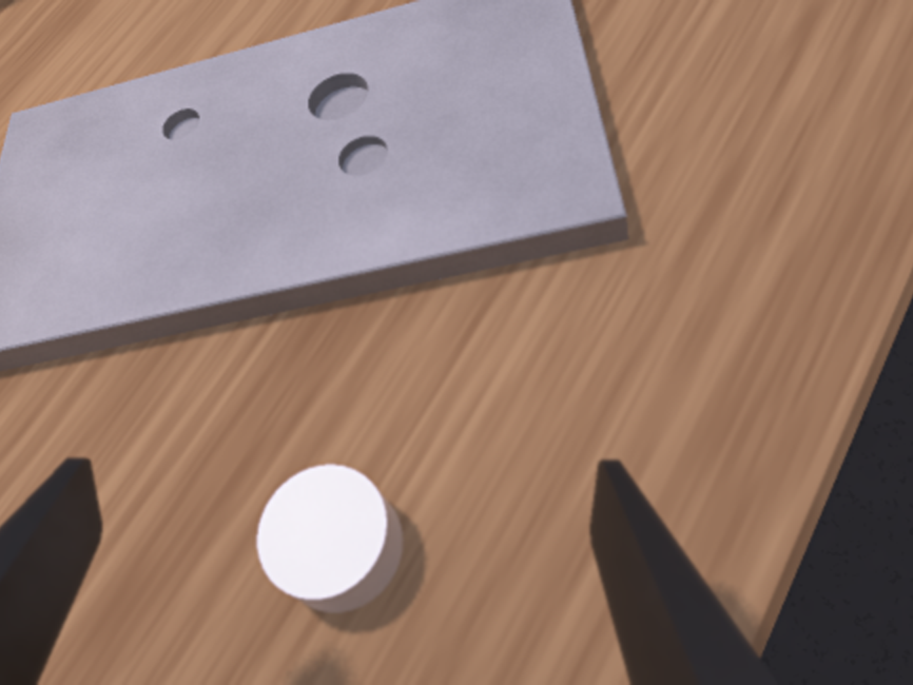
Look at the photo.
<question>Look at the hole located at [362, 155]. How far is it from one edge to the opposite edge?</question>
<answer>1.3 cm</answer>
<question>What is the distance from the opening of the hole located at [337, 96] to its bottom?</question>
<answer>0.5 cm</answer>
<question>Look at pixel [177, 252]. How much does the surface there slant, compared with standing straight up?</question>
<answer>90 deg</answer>
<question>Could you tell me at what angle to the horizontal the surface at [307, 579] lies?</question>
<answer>0 deg</answer>
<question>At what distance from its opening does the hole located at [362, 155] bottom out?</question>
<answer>0.3 cm</answer>
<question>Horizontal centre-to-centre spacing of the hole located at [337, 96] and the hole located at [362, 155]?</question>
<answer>2.4 cm</answer>
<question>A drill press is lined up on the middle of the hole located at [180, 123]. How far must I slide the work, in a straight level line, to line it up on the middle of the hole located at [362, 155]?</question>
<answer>6.0 cm</answer>
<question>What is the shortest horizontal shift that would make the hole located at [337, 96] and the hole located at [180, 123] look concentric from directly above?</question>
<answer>4.7 cm</answer>
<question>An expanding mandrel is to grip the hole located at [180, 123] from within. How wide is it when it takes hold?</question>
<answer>1.1 cm</answer>
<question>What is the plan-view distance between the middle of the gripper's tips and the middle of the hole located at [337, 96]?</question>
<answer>12.5 cm</answer>
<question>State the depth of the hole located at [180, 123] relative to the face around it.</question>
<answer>0.4 cm</answer>
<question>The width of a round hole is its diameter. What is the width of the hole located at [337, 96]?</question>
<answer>1.7 cm</answer>
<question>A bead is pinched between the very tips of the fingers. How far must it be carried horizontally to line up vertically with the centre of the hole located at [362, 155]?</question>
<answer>10.1 cm</answer>
